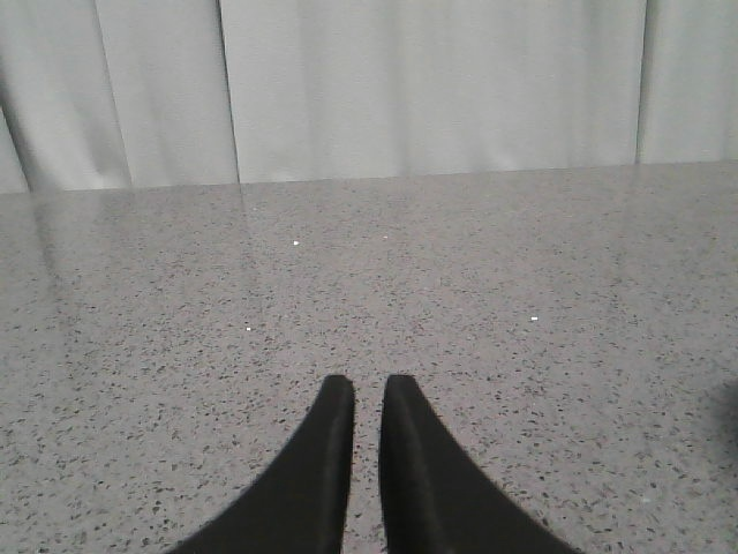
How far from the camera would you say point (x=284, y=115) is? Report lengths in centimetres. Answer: ~60.2 centimetres
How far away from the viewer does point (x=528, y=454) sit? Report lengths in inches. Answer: ~9.0 inches
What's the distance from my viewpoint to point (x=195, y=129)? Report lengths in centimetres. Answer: ~61.0 centimetres
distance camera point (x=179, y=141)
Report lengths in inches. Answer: ~24.2 inches
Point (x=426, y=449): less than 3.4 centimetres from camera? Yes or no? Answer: no
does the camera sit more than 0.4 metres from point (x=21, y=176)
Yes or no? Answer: yes
